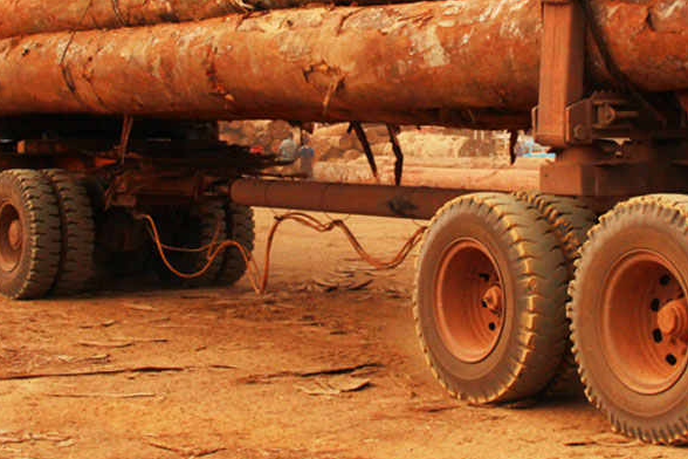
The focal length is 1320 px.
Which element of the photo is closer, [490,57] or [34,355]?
[490,57]

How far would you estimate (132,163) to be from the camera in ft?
37.2

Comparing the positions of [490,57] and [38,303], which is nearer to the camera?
[490,57]

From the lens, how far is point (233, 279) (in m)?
12.7

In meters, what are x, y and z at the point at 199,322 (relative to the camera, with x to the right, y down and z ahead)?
(-1.11, 0.71, 10.31)

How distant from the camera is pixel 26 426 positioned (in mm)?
6724

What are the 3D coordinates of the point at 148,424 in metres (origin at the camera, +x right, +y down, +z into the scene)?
(-0.98, 0.97, 6.75)

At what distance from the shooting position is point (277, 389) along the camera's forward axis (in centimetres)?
764

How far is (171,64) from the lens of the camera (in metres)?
9.18

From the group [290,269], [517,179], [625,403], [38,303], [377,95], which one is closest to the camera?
[625,403]

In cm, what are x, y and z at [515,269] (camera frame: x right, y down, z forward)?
(87, 20, 667)

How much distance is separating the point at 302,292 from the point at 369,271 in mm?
1716

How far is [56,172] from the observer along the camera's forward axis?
1178 cm

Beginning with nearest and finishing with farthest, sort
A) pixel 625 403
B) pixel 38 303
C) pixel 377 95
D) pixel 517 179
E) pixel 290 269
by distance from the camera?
pixel 625 403
pixel 377 95
pixel 38 303
pixel 290 269
pixel 517 179

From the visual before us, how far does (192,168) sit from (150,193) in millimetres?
481

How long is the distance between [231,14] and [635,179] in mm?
3288

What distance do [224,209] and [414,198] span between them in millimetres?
4340

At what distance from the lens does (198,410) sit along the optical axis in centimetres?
710

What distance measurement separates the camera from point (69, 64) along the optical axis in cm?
1036

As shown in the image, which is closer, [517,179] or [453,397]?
[453,397]

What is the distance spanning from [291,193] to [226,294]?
9.04 feet

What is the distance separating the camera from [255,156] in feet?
38.4

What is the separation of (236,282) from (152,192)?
186cm
